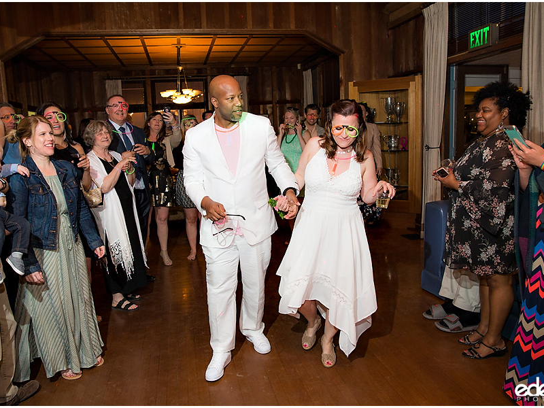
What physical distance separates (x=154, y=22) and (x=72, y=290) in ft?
15.8

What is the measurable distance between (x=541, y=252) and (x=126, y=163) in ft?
9.59

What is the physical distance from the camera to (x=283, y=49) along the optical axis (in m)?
9.11

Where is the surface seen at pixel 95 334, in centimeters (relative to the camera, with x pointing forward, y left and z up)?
(282, 115, -85)

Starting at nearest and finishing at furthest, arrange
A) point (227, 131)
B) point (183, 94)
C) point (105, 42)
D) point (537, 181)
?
point (537, 181), point (227, 131), point (105, 42), point (183, 94)

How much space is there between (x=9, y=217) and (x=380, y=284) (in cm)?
316

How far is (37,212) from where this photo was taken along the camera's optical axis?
7.93ft

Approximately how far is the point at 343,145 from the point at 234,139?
2.20 feet

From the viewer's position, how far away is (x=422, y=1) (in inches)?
247

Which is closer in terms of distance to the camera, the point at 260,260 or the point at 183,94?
the point at 260,260

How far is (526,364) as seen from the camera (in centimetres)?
223

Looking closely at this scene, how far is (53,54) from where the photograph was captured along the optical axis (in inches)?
339

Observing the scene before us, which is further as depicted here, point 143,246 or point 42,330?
point 143,246

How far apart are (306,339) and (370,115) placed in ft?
13.6

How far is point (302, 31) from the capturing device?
676 cm

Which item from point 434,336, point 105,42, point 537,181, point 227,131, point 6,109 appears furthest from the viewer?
point 105,42

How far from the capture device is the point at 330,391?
2443 mm

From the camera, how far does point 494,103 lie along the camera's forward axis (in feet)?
8.94

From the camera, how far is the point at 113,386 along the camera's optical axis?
257cm

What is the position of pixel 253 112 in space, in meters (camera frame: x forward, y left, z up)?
(11.30, 0.49, 2.39)

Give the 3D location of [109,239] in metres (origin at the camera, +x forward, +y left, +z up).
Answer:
(3.46, 1.30, -0.28)

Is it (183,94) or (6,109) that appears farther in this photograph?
(183,94)

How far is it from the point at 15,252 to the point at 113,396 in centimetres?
98
